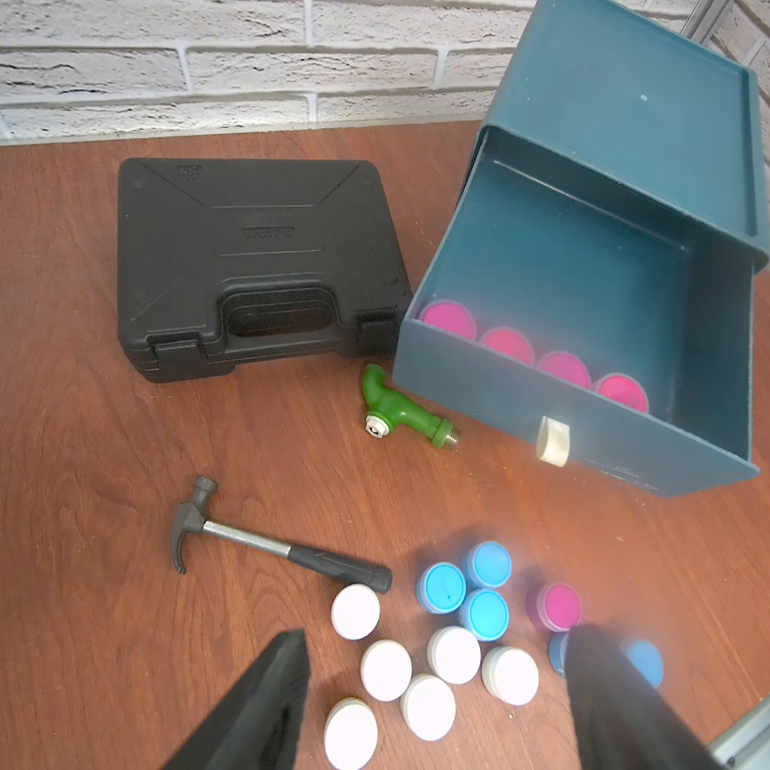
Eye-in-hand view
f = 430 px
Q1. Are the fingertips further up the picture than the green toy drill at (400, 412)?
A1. No.

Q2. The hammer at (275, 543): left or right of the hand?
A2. Left.

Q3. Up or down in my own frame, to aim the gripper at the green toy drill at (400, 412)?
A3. Down.

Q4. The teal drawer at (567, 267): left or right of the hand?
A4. Right.

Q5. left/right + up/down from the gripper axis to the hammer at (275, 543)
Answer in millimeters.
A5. 128 millimeters to the left and 157 millimeters down.

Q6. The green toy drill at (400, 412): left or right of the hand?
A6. Left.

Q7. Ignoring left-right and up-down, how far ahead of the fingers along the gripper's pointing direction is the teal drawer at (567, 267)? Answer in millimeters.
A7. Around 260 millimeters.

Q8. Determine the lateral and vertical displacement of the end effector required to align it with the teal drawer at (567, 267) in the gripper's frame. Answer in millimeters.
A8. 93 millimeters to the right and 24 millimeters up.

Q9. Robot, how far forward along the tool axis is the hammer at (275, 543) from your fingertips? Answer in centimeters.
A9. Around 18.8 centimeters.

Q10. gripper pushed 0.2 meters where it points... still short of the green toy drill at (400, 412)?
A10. Yes.

